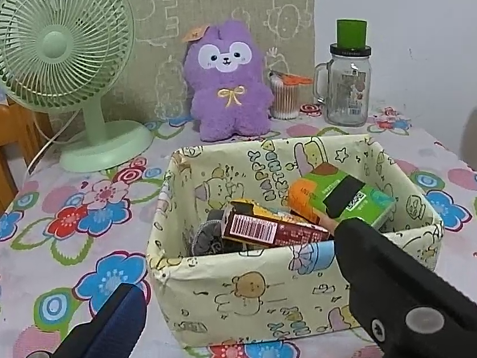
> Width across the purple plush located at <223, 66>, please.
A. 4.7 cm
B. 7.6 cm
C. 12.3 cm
C
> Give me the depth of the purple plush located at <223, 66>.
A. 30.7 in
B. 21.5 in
B
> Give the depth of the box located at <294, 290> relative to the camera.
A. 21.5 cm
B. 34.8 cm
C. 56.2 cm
A
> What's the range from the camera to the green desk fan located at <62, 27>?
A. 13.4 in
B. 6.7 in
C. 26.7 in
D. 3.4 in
A
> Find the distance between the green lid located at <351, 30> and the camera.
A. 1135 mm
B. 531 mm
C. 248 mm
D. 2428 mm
B
